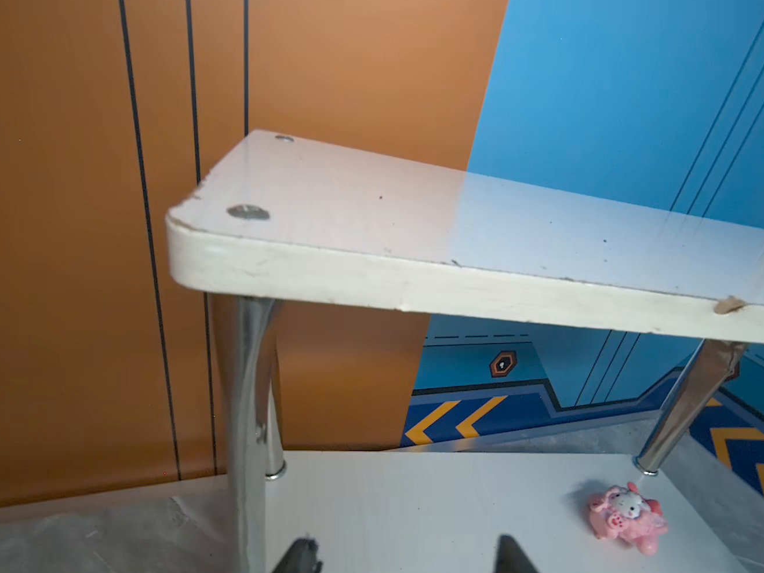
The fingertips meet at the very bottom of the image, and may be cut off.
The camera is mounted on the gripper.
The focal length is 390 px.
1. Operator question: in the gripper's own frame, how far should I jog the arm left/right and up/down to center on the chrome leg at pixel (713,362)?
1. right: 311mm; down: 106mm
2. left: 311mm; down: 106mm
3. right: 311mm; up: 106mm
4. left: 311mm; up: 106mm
1.
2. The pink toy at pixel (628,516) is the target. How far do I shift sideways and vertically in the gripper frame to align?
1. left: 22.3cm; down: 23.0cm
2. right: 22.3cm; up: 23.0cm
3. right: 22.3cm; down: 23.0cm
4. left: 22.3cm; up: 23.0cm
3.
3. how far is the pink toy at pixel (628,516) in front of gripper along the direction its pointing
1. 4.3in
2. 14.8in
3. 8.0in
3.
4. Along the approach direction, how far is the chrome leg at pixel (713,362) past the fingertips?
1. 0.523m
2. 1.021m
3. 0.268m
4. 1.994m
3.
